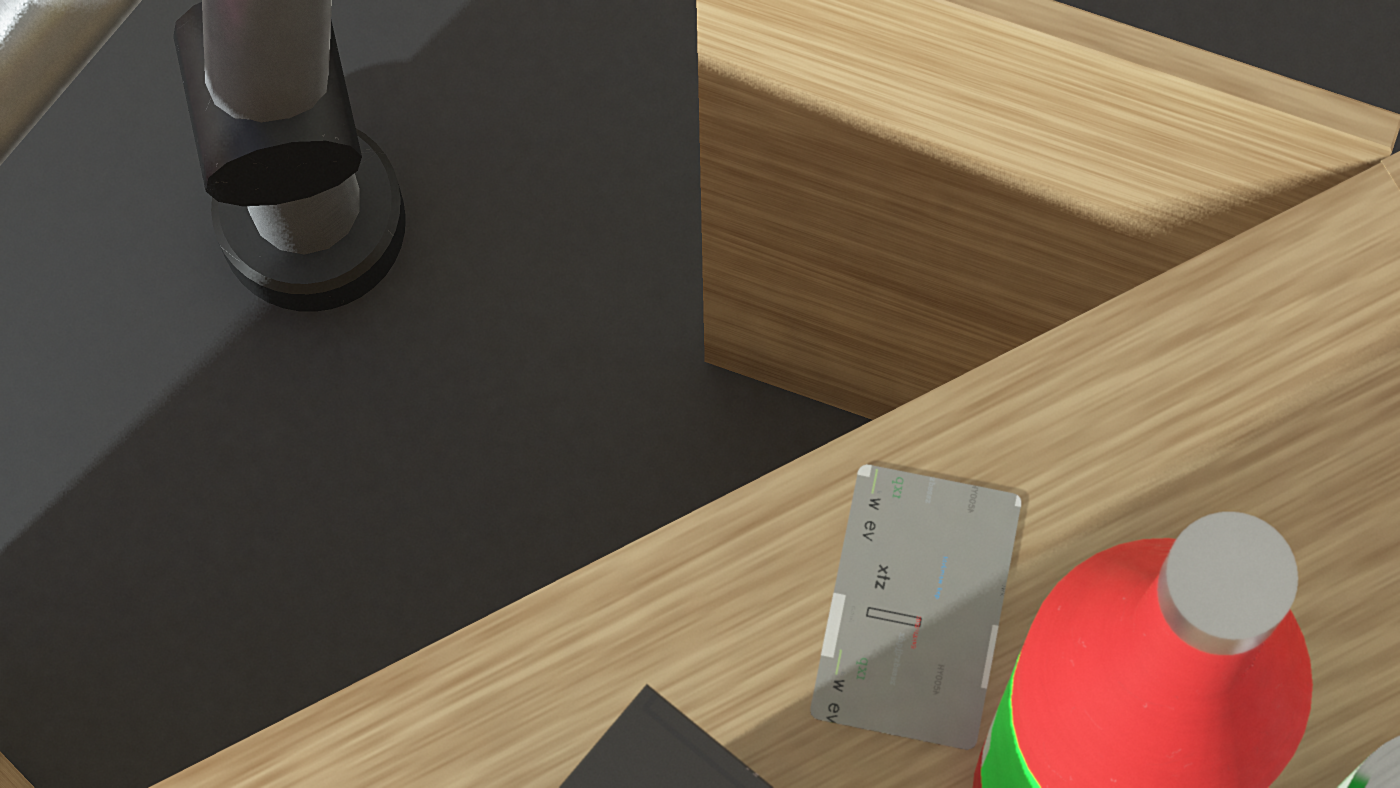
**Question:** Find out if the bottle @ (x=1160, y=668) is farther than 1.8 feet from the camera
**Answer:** Yes.

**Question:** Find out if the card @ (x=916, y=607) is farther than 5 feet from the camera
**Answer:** No.

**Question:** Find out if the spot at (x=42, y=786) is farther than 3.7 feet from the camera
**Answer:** Yes.

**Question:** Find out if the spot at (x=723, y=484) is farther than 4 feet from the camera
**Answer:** Yes.

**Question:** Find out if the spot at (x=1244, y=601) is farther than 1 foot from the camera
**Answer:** Yes.

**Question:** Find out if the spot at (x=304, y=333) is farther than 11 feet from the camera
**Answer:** No.

